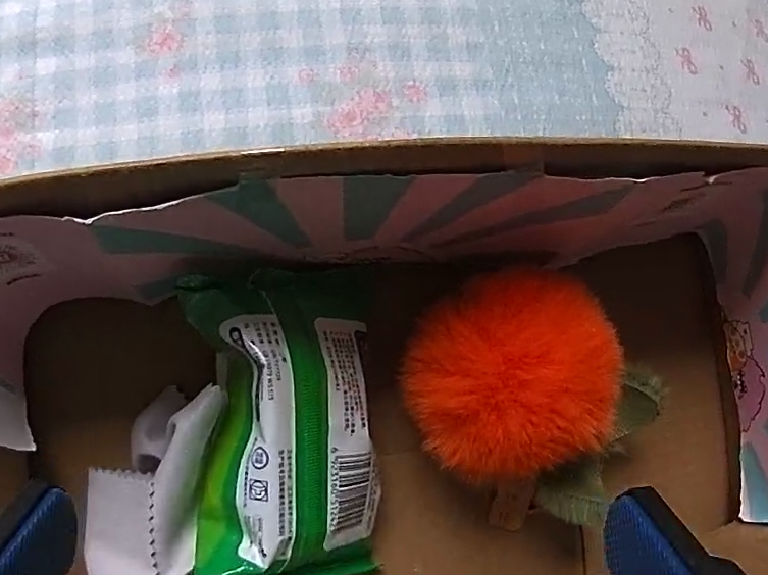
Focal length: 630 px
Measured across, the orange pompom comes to 7.1 cm.
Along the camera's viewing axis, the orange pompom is 18.4 cm out.
